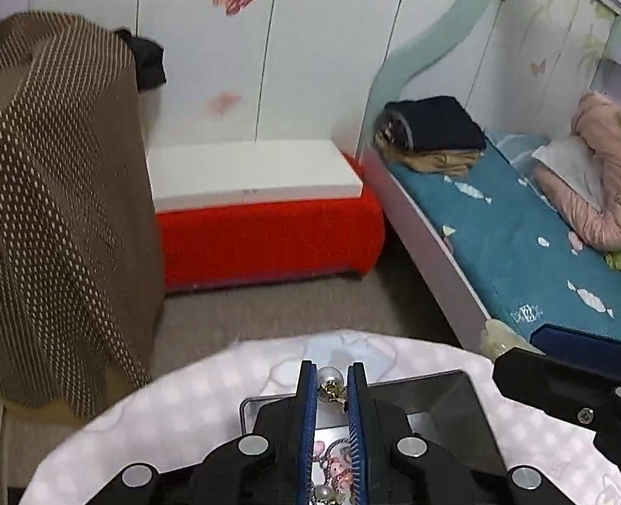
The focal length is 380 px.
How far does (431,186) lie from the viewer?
1.075 m

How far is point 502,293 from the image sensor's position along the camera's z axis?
2.566 feet

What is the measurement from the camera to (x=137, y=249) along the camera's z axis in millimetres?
767

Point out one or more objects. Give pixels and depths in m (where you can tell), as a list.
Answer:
- metal tray [444, 397]: 0.236 m
- pearl earring [331, 383]

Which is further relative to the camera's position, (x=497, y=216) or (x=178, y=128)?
(x=178, y=128)

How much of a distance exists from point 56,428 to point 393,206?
1.211 metres

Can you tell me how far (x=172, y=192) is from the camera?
0.968 meters

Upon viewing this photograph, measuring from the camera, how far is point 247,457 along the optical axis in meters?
0.073

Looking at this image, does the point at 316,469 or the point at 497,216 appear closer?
the point at 316,469

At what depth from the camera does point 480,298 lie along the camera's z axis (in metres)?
0.798

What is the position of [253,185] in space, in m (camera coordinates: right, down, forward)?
(-0.160, -0.187, 1.031)

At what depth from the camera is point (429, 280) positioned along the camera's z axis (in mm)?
990

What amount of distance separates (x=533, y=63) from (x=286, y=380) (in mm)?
1602

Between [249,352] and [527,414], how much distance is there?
0.248 meters

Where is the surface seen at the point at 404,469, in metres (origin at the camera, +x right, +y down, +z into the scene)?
(0.020, 0.048, 0.071)

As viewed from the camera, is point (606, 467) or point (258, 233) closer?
point (606, 467)

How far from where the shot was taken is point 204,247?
41.03 inches

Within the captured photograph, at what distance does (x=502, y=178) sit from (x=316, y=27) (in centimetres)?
81.5
